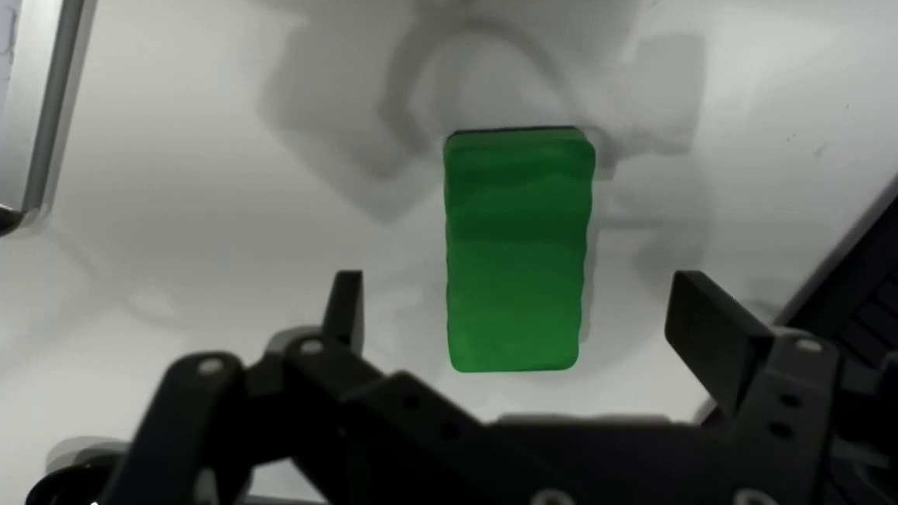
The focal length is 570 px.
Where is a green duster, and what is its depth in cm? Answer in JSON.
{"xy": [515, 250], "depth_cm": 22.1}
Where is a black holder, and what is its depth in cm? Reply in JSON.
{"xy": [871, 289], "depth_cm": 22.5}
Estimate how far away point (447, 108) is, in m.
0.218
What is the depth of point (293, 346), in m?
0.115
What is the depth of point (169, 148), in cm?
22.6
